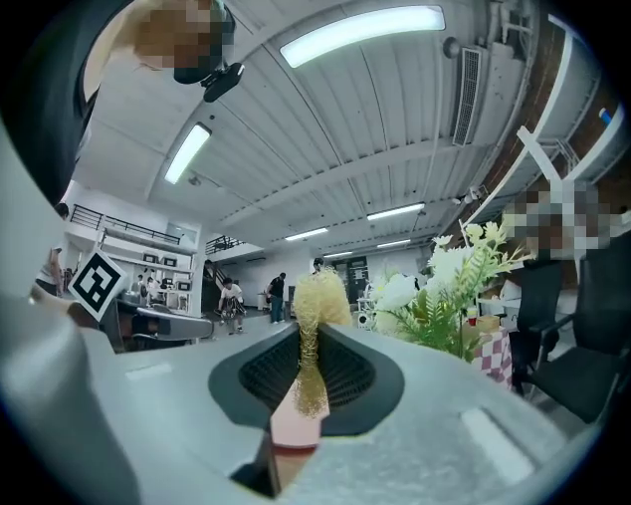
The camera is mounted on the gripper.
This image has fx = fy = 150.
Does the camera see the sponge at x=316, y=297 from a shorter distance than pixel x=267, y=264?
yes
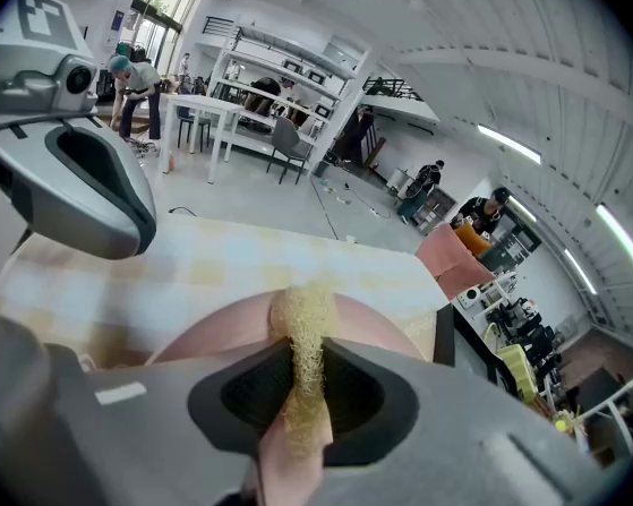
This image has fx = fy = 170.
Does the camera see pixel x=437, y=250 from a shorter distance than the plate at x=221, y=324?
no
